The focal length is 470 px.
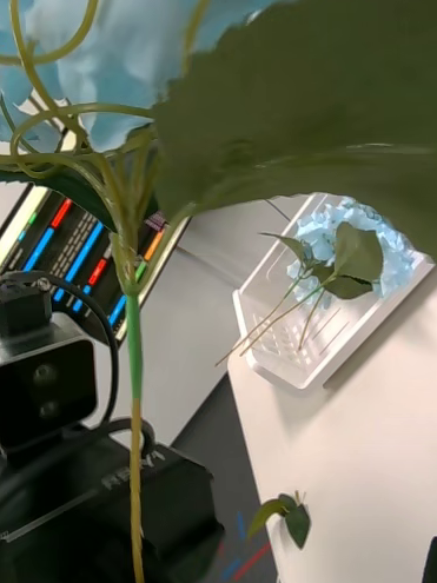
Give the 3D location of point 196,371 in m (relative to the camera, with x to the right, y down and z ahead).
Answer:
(-0.138, 0.494, 2.822)

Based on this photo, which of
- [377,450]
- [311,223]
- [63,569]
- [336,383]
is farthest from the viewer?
[311,223]

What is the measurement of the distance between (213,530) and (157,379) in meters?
2.67

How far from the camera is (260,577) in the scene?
1.75m

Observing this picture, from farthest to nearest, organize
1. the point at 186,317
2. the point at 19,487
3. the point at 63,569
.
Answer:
the point at 186,317
the point at 19,487
the point at 63,569

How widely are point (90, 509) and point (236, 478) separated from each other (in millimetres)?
2266

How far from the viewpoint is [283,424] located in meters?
0.76

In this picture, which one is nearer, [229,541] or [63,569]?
[63,569]

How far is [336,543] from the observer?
538 mm

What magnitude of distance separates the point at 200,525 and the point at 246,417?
71.0 centimetres

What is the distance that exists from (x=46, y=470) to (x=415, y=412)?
0.48 metres

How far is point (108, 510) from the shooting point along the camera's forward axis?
0.542 feet

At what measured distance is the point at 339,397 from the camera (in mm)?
672

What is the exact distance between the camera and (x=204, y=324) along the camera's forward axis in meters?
2.68

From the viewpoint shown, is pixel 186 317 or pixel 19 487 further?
pixel 186 317

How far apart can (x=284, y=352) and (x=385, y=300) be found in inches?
8.39

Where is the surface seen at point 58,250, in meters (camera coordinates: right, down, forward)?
(-0.642, -0.164, 1.855)

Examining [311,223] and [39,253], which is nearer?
[311,223]

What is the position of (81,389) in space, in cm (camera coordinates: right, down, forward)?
(-6.1, 4.3, 20.2)

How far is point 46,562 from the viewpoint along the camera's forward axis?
149 mm

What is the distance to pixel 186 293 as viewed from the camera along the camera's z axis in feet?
8.39

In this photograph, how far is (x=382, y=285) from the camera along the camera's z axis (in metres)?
0.63

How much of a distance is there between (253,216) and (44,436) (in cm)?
226.1
